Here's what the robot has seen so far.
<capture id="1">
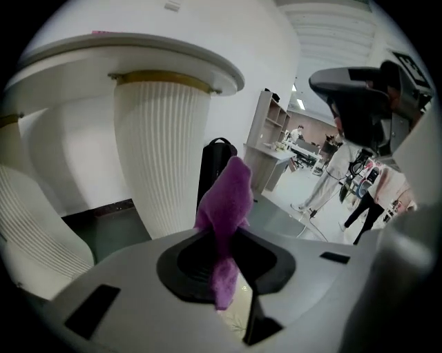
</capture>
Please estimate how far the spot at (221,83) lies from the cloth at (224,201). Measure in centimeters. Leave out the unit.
23.3
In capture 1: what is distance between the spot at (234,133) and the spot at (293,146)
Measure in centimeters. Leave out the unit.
291.4
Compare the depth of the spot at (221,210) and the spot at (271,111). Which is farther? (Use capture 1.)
spot at (271,111)
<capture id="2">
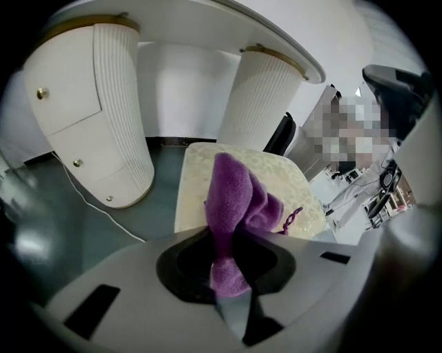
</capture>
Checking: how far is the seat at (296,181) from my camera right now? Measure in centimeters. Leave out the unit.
23.1
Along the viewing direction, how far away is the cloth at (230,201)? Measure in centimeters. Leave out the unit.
9.0
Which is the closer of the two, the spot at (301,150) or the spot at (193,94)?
spot at (193,94)
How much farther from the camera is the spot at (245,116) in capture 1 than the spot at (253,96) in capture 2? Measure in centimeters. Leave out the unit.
59.2
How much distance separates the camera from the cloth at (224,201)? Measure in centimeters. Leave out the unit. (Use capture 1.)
9.0
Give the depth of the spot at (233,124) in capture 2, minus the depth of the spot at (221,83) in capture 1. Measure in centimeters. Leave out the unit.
27.5
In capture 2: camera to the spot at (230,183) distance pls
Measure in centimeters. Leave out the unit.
9.5
